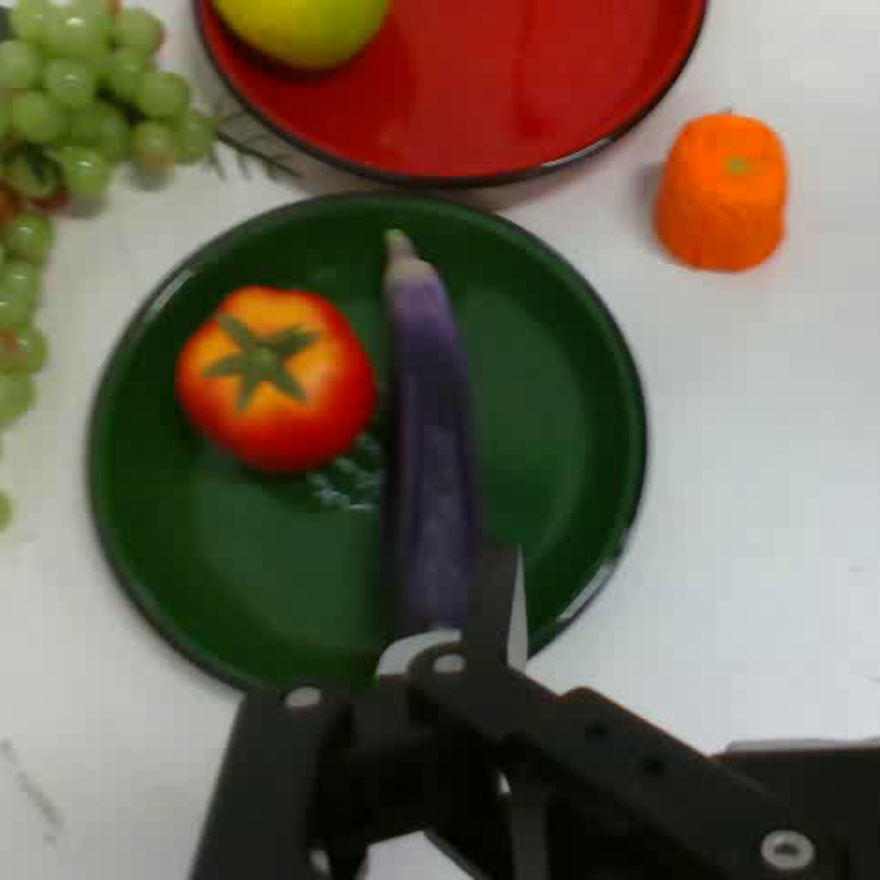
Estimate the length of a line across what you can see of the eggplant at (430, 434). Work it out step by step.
Physical size ≈ 3.5 cm
Opposite edges: (387, 434), (472, 434)
Apparent size = 472 - 387 = 85 px
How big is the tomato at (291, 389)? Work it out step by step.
Physical size ≈ 7.1 cm
Opposite edges: (213, 316), (349, 444)
Apparent size = √((349 - 213)² + (444 - 316)²) = 187 px
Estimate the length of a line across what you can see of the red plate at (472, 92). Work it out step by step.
Physical size ≈ 19.6 cm
Opposite edges: (235, 92), (664, 92)
Apparent size = 664 - 235 = 429 px
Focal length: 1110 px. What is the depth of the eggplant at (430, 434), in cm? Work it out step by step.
Distance = focal length · physical size / apparent size = 1110 · 3.5 / 85 = 45.7 cm
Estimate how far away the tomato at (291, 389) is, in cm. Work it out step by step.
Distance = focal length · physical size / apparent size = 1110 · 7.1 / 187 = 42.1 cm
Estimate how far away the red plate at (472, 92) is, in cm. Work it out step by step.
Distance = focal length · physical size / apparent size = 1110 · 19.6 / 429 = 50.7 cm
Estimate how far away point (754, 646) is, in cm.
44.7
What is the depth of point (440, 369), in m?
0.44
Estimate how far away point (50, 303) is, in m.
0.49
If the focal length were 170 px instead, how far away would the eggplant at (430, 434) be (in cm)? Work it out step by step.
Distance = focal length · physical size / apparent size = 170 · 3.5 / 85 = 7.0 cm
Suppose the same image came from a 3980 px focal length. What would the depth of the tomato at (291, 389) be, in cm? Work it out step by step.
Distance = focal length · physical size / apparent size = 3980 · 7.1 / 187 = 151.1 cm
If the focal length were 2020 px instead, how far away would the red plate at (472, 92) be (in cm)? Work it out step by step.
Distance = focal length · physical size / apparent size = 2020 · 19.6 / 429 = 92.3 cm
